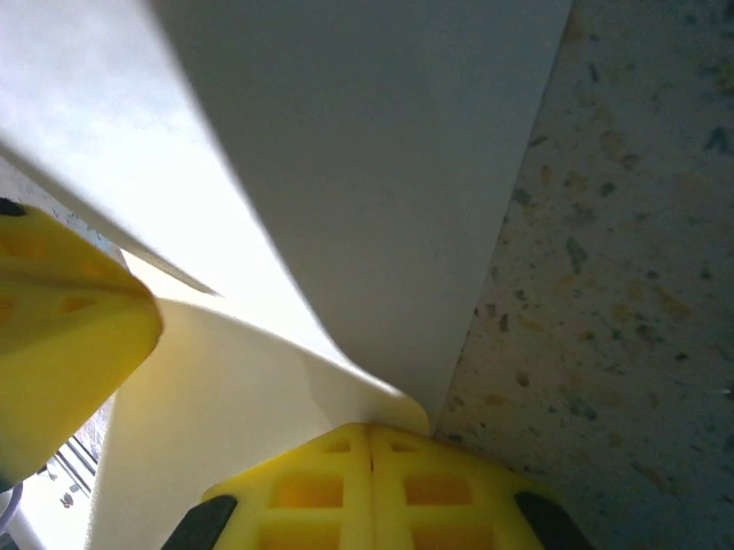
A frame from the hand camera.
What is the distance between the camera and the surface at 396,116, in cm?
6.2 centimeters or so.
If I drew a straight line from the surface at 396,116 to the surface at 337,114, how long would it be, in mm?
That's roughly 10 millimeters.
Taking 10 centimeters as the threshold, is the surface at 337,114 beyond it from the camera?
no
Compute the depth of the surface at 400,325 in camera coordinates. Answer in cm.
Somewhere near 7.5 centimeters.
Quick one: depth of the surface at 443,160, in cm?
It's about 6.0 centimeters away.
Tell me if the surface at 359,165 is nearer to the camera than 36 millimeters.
no
